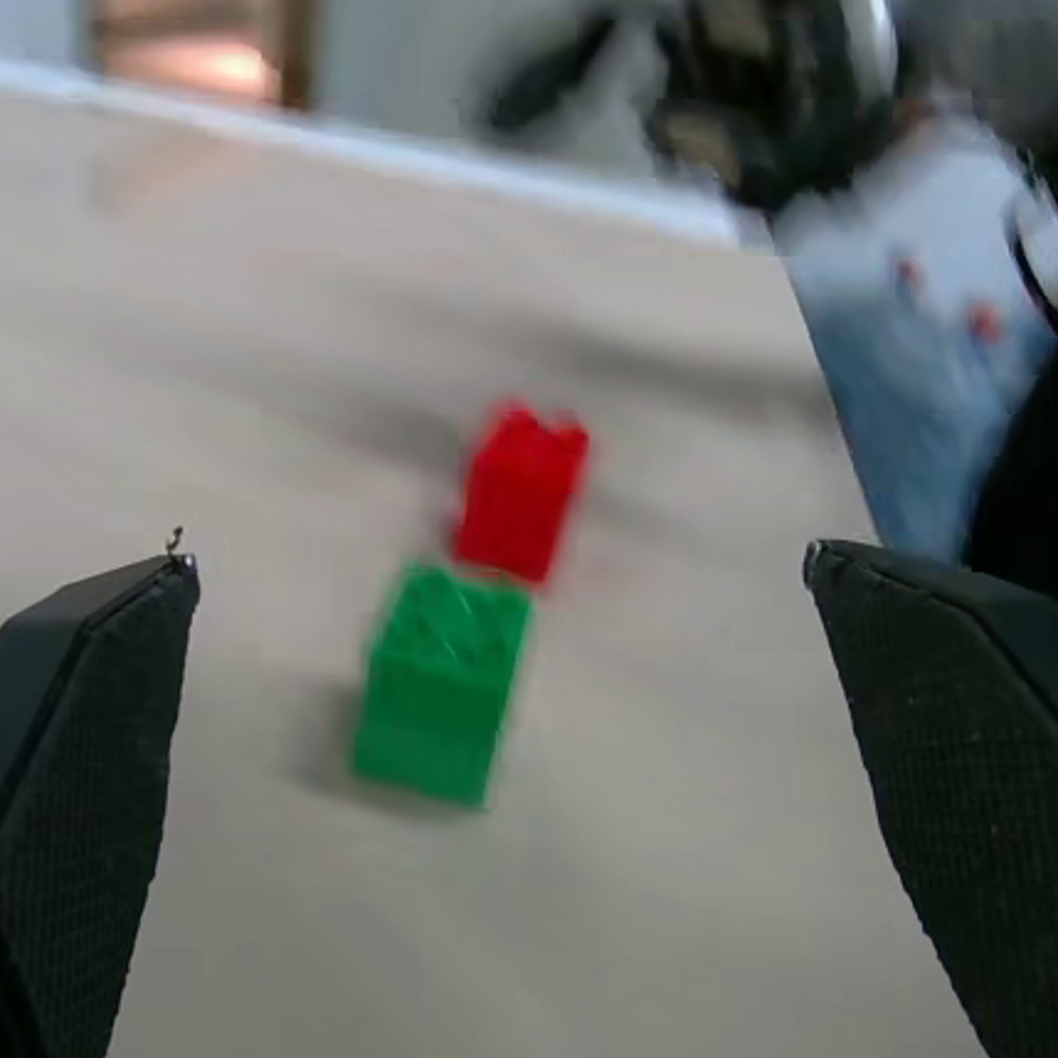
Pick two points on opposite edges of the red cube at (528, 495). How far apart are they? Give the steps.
Actual span ~ 3.1 cm
Edge pixels: (465, 474), (570, 509)
Span in pixels = sqrt((570 - 465)**2 + (509 - 474)**2) = 111 px
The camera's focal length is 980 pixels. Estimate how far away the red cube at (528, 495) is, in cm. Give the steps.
Distance = focal length * actual span / span in pixels = 980 * 3.1 / 111 = 27.4 cm
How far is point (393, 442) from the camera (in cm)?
34.3
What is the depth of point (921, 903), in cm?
8.1
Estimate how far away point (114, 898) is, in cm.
7.6
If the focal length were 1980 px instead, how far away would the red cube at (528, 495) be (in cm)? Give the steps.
Distance = focal length * actual span / span in pixels = 1980 * 3.1 / 111 = 55.3 cm
